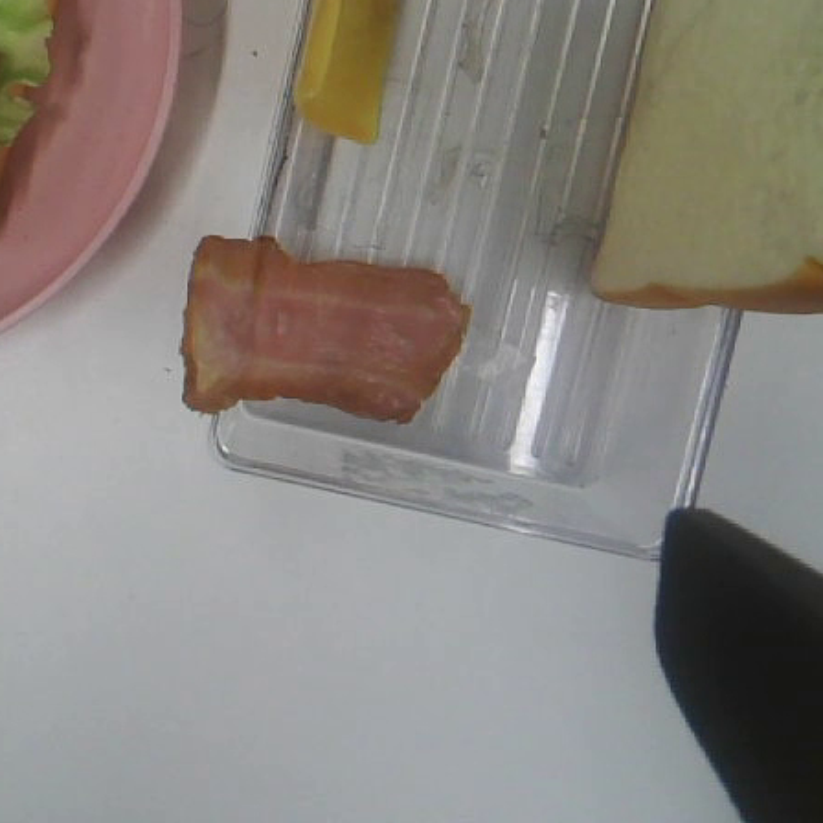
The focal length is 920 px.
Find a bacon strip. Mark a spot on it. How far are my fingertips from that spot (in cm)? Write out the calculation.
Where the fingertips would meet: at (298, 586), depth ~ 12.0 cm
Bacon strip: at (357, 337), depth ~ 27.8 cm
Ahead = object depth - fingertip depth = 27.8 - 12.0 = 15.8 cm
Right of the fingertips ~ 1.8 cm
Down from the fingertips ~ -3.5 cm
Distance = sqrt(ahead**2 + right**2 + down**2) = sqrt(15.8**2 + 1.8**2 + (-3.5)**2) = 16.3 cm
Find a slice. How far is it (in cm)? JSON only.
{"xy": [748, 202], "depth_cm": 21.3}
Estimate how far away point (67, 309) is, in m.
0.295
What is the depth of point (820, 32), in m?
0.200
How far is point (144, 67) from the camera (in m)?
0.273
